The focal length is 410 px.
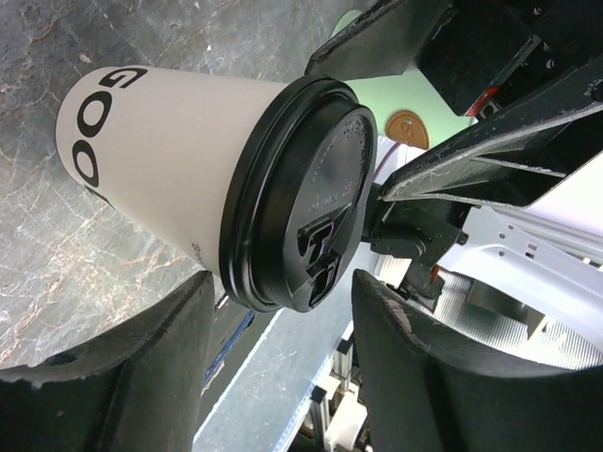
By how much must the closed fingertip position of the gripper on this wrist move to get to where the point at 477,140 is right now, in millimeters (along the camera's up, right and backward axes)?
(50, 72, -2)

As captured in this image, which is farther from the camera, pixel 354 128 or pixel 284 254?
pixel 354 128

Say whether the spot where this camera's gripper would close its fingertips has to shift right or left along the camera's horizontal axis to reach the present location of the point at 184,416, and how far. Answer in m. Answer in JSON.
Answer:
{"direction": "left", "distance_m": 0.023}

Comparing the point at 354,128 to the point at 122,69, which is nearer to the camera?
the point at 354,128

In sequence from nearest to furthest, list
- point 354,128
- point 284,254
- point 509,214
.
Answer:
point 284,254
point 354,128
point 509,214

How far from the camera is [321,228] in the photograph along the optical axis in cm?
14.4

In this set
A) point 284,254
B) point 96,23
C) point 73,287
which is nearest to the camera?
point 284,254

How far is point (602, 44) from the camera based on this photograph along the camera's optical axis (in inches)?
6.34

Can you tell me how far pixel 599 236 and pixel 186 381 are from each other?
80.4 centimetres

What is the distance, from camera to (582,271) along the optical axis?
388mm

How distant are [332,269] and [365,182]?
39 millimetres

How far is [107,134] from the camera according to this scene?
150 mm

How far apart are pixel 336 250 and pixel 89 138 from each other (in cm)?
10.7

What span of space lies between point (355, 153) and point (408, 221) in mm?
275

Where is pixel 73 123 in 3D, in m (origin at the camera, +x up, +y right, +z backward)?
(0.041, -0.092, -0.161)

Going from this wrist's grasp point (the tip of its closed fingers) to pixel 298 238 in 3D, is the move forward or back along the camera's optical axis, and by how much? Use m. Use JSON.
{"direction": "back", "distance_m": 0.020}

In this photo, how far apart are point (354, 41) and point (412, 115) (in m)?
0.176

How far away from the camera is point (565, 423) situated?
0.137ft

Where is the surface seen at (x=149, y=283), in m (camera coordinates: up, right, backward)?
(-0.037, -0.098, -0.259)

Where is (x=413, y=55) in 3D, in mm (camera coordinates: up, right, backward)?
(88, 57, -211)

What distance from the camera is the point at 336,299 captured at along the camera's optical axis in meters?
0.700

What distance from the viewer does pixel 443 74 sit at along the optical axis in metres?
0.218

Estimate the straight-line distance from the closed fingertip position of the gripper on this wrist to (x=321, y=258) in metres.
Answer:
0.017

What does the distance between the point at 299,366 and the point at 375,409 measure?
1.824 feet

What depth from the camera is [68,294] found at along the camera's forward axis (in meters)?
0.204

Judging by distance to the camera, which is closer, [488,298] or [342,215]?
[342,215]

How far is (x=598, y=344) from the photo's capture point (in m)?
0.386
